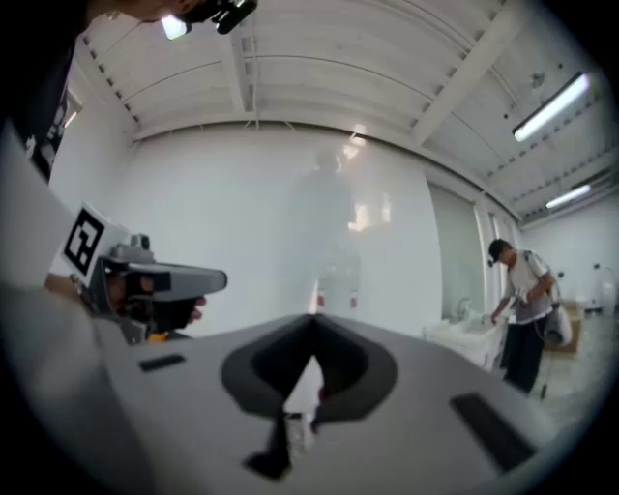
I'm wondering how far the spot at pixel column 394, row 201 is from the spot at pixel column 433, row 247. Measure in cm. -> about 60.2 centimeters
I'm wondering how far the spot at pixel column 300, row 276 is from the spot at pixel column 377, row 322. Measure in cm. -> about 69.3 centimeters
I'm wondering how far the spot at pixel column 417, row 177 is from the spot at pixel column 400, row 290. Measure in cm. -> about 126.7 centimeters
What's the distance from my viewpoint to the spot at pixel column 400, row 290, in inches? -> about 41.1 inches
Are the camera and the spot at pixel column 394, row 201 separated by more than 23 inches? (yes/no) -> yes
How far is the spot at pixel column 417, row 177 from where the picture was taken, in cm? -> about 134.7 centimeters
